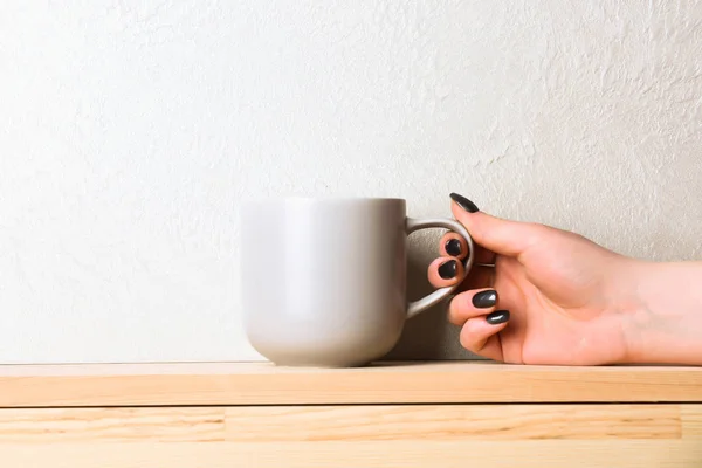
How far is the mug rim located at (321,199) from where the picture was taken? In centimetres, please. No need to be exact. 70 centimetres
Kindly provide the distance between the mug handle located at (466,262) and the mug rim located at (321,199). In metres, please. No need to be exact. 0.10 metres
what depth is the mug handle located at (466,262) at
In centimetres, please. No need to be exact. 75 centimetres
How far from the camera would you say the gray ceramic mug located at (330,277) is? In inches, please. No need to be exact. 28 inches
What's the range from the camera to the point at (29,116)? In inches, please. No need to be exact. 32 inches
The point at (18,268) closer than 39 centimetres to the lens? no
